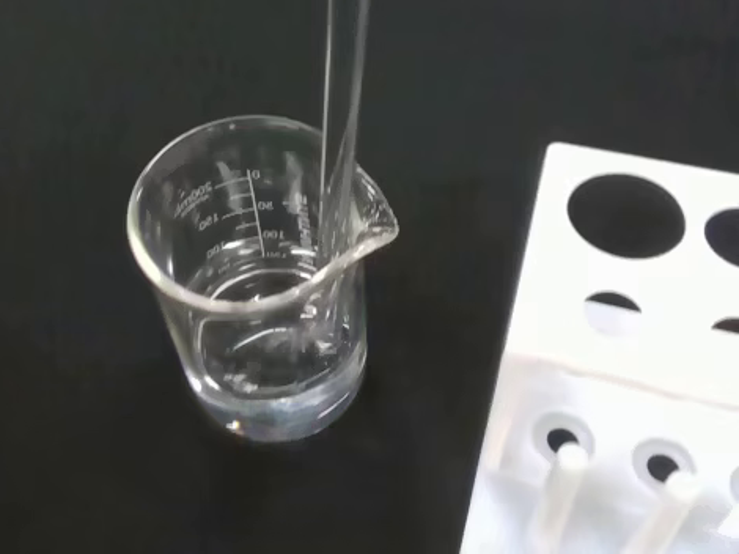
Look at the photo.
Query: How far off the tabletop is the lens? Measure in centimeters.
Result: 30.9 centimetres
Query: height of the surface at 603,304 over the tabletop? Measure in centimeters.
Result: 8.1 centimetres
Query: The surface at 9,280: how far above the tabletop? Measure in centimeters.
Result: 0.0 centimetres
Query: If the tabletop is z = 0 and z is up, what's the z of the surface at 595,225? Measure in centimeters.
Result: 8.0 centimetres
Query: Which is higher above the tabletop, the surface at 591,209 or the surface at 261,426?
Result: The surface at 591,209
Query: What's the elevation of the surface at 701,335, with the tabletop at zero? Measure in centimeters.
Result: 8.3 centimetres
